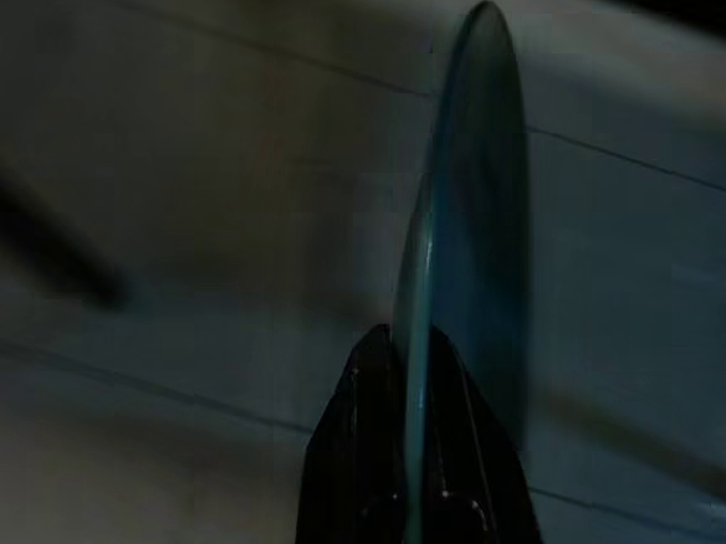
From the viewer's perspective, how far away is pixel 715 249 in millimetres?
844

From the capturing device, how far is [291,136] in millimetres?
866

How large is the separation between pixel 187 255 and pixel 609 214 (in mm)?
712

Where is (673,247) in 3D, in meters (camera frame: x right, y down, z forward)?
(0.523, -0.041, 0.840)

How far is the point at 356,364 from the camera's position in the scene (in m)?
0.086

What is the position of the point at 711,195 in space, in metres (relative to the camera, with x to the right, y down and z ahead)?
(0.607, -0.133, 0.864)

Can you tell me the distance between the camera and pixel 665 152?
0.884 metres

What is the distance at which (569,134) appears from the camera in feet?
2.894

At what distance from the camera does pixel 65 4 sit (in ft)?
3.019

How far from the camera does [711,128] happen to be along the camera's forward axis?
0.905 metres

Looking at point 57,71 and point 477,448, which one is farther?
point 57,71

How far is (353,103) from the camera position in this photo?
0.883 meters

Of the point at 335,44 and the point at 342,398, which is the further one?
the point at 335,44

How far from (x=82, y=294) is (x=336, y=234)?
0.416 m

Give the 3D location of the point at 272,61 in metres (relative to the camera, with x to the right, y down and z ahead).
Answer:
(-0.164, -0.384, 0.901)

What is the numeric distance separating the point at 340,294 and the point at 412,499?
0.734 meters

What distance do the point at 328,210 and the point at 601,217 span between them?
0.460 m

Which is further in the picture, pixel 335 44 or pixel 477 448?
pixel 335 44

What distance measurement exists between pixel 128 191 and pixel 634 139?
34.97 inches

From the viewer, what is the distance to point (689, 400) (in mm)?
787

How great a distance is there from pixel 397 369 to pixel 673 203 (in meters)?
0.946
